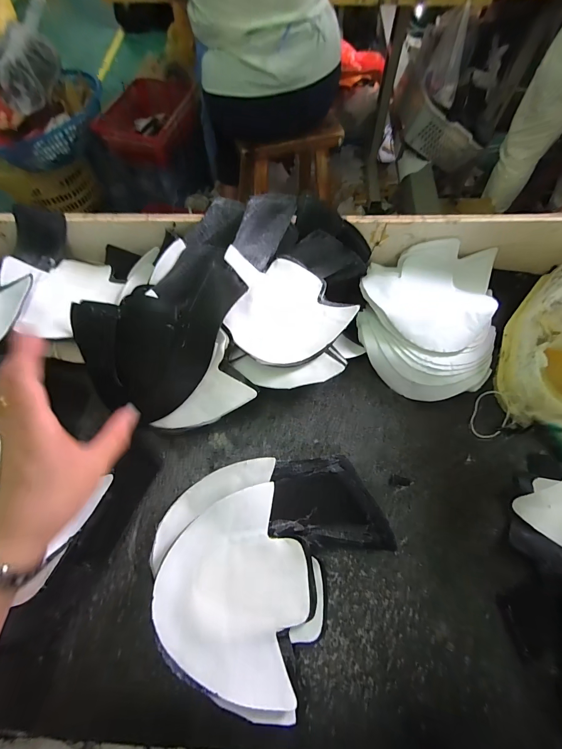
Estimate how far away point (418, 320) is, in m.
0.384
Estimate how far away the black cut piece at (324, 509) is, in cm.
32.9
